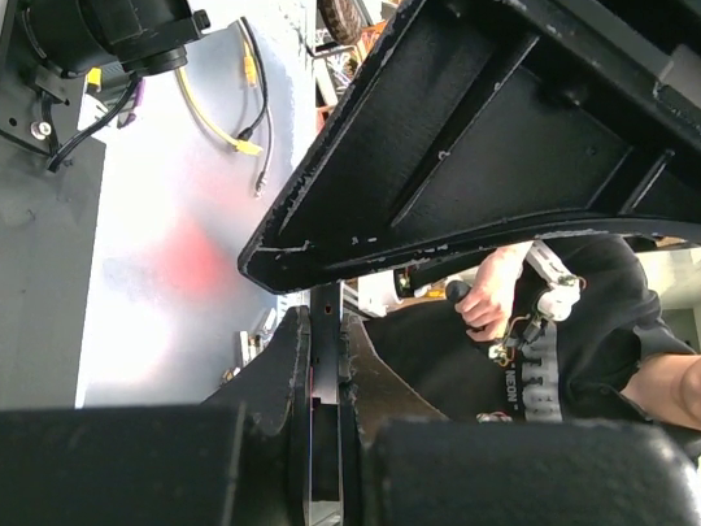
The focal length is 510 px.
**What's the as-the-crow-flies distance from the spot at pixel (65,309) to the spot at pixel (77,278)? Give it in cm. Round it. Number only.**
3

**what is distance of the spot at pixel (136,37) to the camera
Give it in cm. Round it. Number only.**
34

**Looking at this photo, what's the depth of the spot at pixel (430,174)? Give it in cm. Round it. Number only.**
11

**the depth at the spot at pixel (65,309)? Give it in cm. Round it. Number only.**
40

